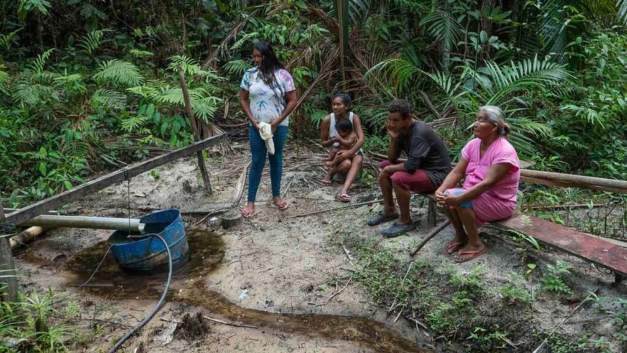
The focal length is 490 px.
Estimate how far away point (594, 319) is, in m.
3.180
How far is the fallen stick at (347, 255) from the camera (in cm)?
455.5
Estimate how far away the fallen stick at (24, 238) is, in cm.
500.4
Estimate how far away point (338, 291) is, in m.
4.047
